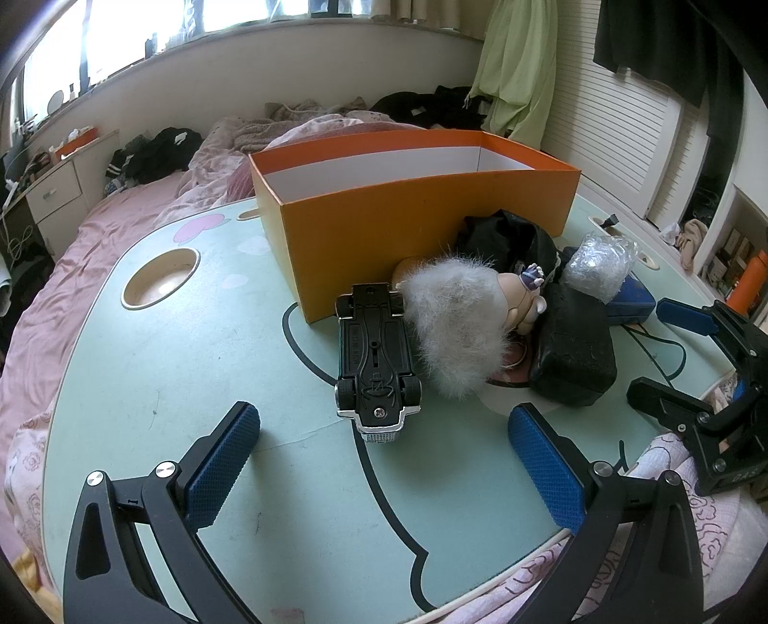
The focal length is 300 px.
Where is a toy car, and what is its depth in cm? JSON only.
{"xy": [377, 386], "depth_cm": 10.1}
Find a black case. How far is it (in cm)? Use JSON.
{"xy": [574, 365], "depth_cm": 10.7}
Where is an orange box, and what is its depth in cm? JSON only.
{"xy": [348, 207], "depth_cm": 12.0}
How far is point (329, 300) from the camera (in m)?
0.154
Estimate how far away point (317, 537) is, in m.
0.089
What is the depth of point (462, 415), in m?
0.127
